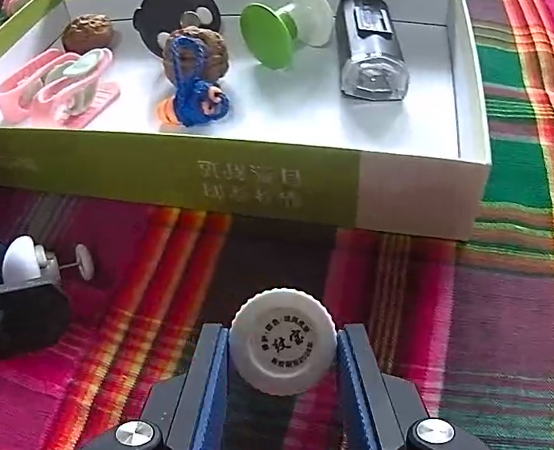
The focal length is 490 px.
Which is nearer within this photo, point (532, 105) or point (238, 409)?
point (238, 409)

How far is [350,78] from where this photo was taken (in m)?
0.191

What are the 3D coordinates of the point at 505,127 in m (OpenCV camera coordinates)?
(0.095, -0.040, 0.185)

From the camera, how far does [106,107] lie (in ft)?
0.714

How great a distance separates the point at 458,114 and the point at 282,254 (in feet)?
0.319

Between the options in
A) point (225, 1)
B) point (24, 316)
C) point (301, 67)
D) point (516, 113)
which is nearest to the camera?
point (24, 316)

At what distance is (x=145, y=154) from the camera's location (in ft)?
0.499

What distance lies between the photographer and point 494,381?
0.123m

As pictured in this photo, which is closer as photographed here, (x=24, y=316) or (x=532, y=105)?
(x=24, y=316)

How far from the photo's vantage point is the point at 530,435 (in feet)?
0.366

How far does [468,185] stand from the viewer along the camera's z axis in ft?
0.438

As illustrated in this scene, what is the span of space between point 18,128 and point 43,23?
14.2 cm

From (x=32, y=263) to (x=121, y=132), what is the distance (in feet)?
0.166

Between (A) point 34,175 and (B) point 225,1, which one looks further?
(B) point 225,1

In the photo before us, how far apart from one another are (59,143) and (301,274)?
9.4 centimetres

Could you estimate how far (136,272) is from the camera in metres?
0.160

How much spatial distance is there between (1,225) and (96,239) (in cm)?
4.9

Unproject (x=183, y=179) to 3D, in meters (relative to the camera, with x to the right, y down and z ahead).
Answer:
(-0.031, -0.015, 0.159)

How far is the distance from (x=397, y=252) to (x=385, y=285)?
1.3 cm

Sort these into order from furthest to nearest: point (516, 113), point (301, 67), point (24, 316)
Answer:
point (301, 67), point (516, 113), point (24, 316)

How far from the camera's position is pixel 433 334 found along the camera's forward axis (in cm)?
13.5

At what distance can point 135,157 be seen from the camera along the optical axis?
0.155 meters

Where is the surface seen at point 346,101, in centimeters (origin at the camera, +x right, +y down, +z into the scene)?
(2.9, -5.2, 20.1)
